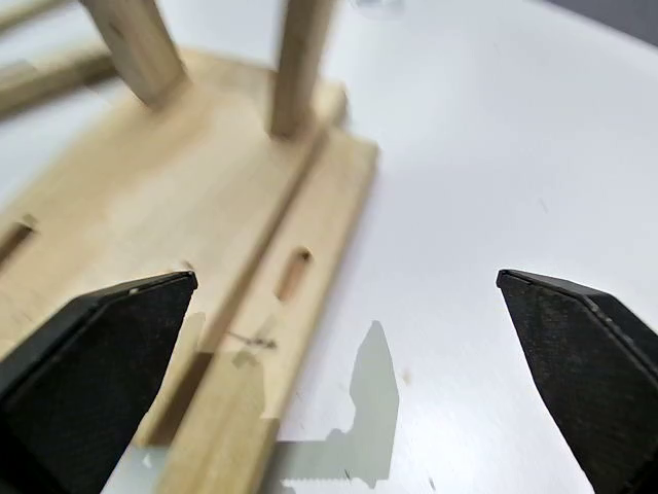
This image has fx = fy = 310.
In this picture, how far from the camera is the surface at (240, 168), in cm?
18.6
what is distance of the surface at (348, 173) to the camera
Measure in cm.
19.3
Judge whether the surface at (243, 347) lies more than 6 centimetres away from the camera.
yes
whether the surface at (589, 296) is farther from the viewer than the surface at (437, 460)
no
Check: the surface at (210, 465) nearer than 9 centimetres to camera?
no
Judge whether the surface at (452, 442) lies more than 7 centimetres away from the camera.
yes
